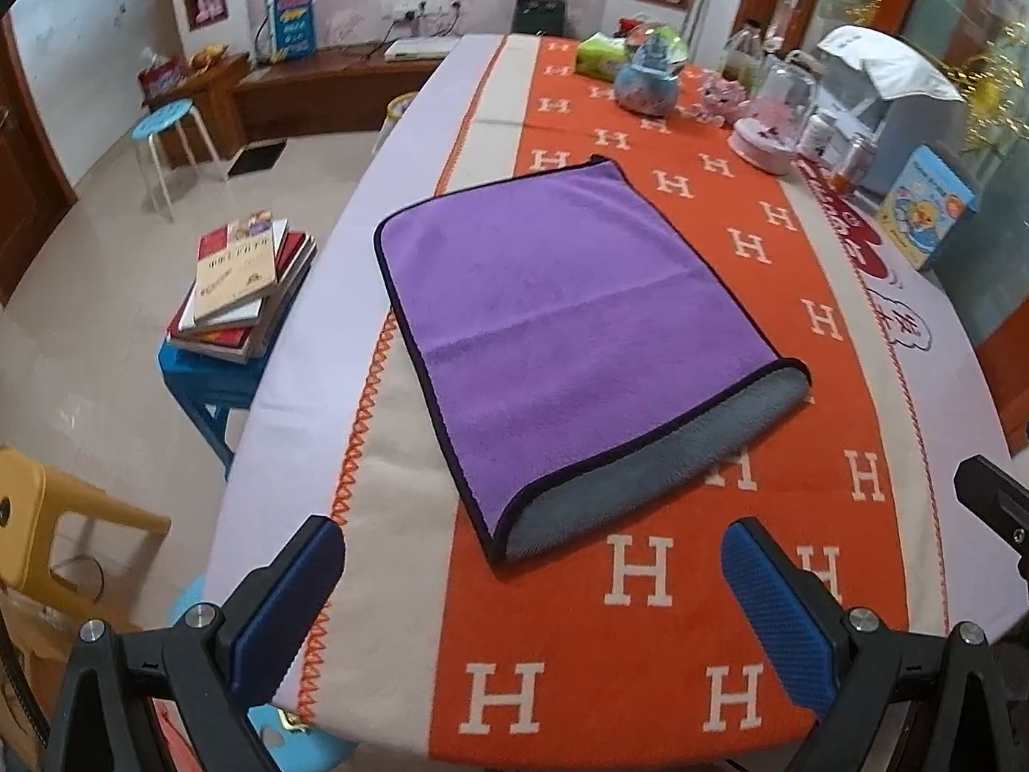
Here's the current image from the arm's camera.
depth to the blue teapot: 54.0 centimeters.
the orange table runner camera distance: 24.1 centimeters.
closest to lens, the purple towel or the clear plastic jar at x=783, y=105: The purple towel.
